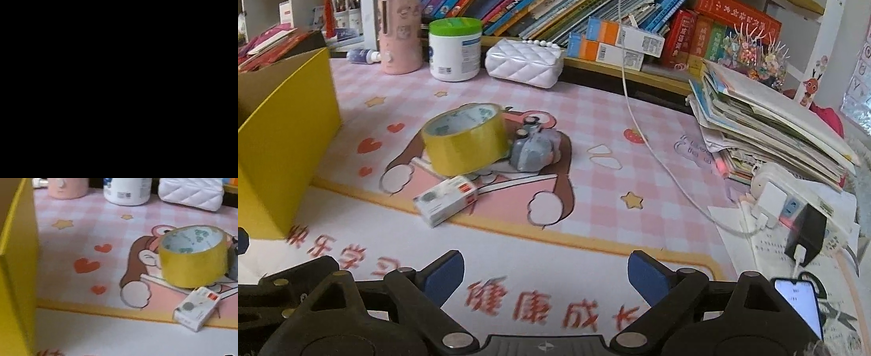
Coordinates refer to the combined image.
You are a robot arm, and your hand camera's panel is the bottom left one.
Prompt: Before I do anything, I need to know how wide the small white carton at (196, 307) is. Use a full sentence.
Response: A gripper closing on the small white carton at (196, 307) needs an opening of about 1.3 inches.

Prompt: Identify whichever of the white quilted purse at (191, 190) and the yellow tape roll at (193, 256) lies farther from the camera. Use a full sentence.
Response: Ranking the white quilted purse at (191, 190) and the yellow tape roll at (193, 256) by depth, the farther comes out as the white quilted purse.

